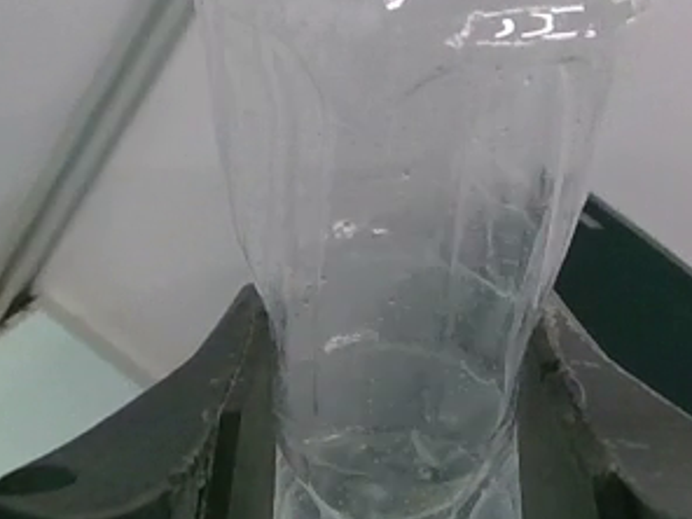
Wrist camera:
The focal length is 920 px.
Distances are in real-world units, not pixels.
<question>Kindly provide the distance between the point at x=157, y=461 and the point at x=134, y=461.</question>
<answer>Around 0.2 centimetres</answer>
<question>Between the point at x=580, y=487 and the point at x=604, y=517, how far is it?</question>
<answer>Around 1.0 centimetres</answer>
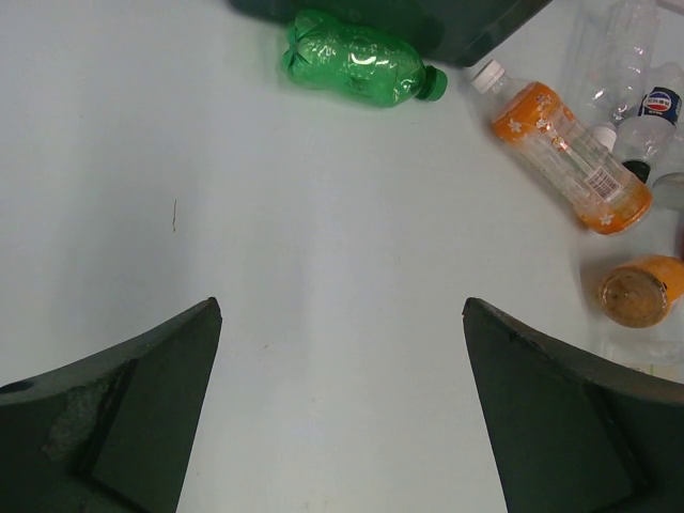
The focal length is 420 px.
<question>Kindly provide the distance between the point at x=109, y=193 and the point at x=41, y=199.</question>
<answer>Around 4.3 centimetres</answer>
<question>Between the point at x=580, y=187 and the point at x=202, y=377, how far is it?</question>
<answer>Around 41.4 centimetres</answer>
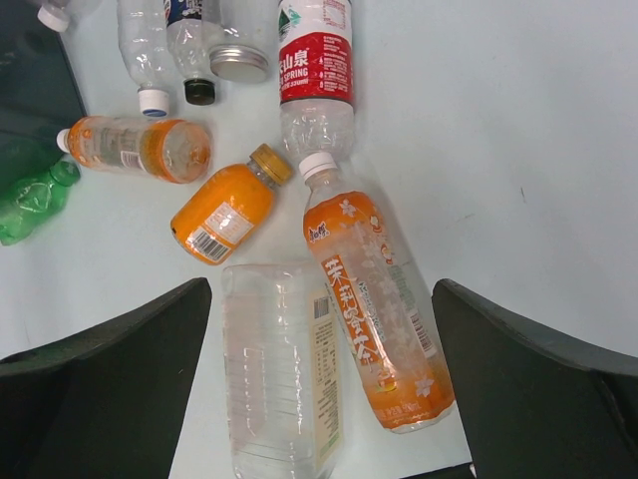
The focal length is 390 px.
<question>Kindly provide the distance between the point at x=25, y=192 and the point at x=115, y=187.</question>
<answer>Around 13.7 centimetres</answer>
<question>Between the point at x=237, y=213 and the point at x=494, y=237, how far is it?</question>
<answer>Around 21.1 centimetres</answer>
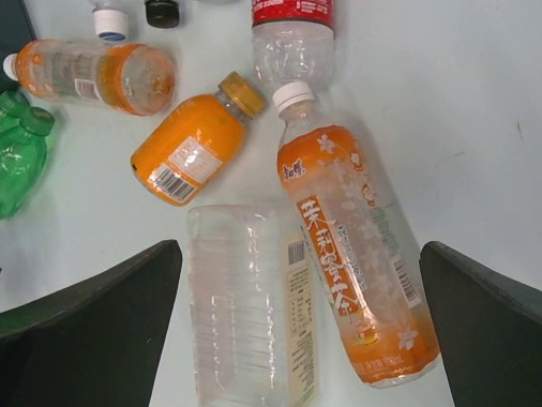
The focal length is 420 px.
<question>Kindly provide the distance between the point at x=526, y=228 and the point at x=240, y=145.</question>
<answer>Around 22.7 centimetres</answer>
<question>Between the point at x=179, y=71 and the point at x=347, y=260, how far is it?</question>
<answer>Around 26.0 centimetres</answer>
